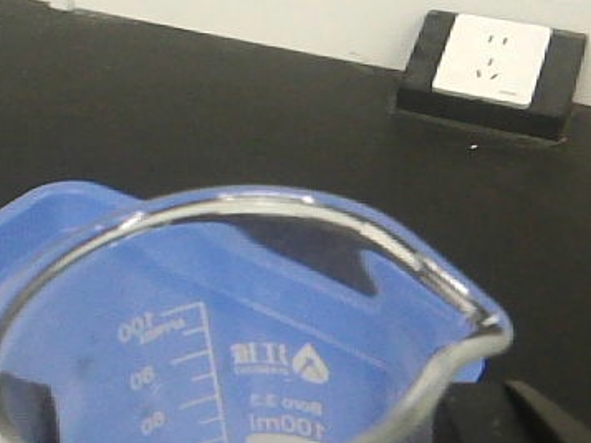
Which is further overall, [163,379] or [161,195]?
[161,195]

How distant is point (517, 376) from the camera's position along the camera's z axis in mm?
492

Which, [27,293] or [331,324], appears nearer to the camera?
[27,293]

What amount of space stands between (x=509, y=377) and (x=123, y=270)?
40.0 centimetres

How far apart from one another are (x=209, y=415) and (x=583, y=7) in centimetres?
71.1

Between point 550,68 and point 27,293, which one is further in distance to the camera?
point 550,68

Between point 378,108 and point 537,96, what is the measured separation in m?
0.139

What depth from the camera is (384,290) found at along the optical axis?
13.1 cm

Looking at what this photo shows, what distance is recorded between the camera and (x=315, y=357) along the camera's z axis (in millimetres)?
144

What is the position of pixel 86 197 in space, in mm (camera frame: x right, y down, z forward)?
(-148, -17, 571)

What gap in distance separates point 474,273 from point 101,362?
0.472 m

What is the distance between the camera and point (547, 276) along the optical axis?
0.577m

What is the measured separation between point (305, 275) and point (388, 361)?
0.79 inches

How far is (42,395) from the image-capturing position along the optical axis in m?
0.109

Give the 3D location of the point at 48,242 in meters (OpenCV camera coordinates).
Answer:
(-0.176, 0.015, 0.574)

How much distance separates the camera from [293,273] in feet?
0.451

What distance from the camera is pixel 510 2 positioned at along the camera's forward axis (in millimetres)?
780

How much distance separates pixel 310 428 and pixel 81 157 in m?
0.568

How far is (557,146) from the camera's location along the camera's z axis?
28.86 inches

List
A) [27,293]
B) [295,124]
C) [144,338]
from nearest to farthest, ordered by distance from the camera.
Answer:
[27,293] → [144,338] → [295,124]

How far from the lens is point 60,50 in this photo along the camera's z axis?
857 mm

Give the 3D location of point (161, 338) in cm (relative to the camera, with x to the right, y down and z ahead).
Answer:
(-2.3, 2.0, 13.6)

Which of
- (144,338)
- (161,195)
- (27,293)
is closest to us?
(27,293)
